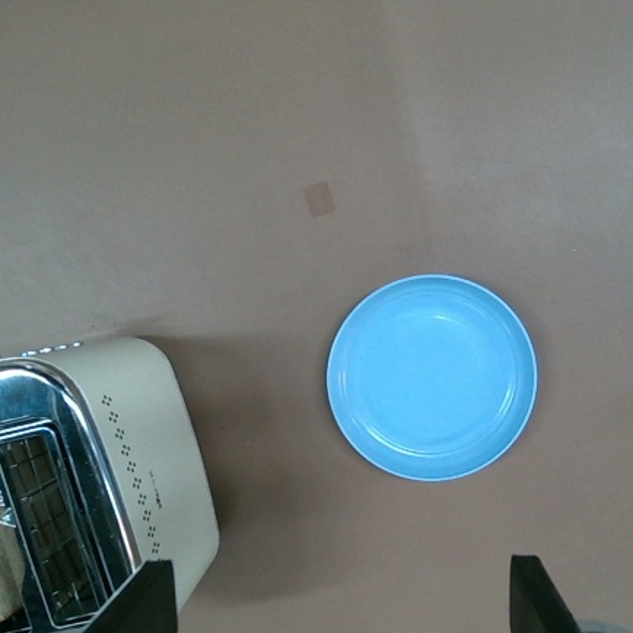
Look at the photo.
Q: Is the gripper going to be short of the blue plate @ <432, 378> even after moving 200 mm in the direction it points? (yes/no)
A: Yes.
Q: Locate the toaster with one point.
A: <130, 468>
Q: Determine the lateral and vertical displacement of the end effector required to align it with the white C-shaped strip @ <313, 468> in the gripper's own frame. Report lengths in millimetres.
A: Not in the image.
